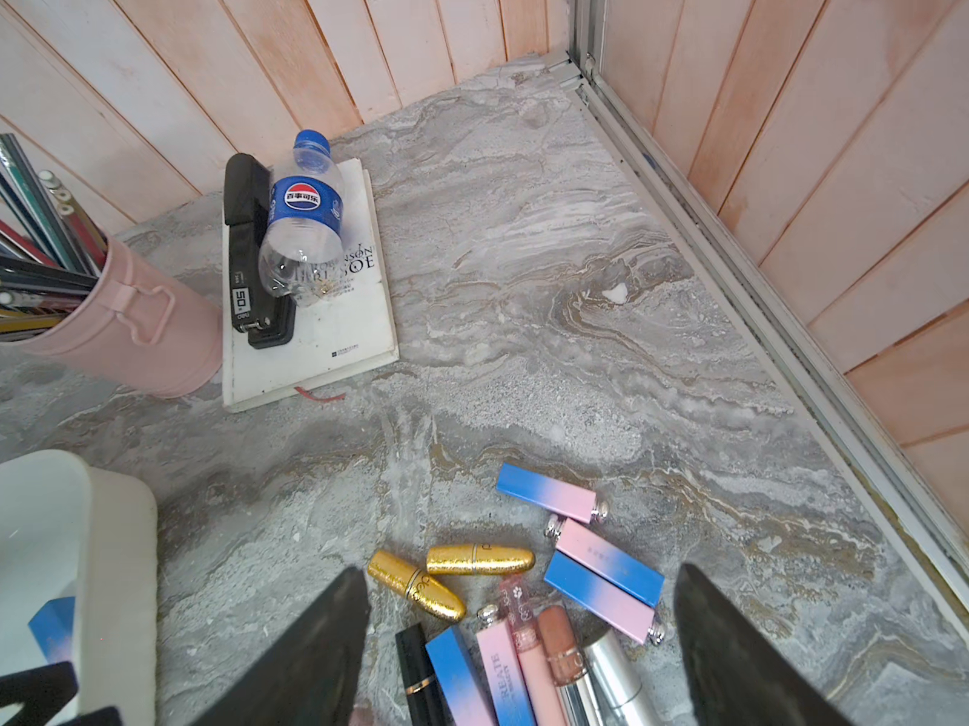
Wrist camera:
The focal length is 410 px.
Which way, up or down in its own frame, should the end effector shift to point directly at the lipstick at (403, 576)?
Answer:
Move down.
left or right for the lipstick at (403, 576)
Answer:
Left.
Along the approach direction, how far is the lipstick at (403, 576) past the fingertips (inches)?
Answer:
About 4.9 inches along the axis.
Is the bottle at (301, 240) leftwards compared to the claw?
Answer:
Yes.
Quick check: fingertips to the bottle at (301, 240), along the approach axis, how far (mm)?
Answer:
About 265 millimeters along the axis.
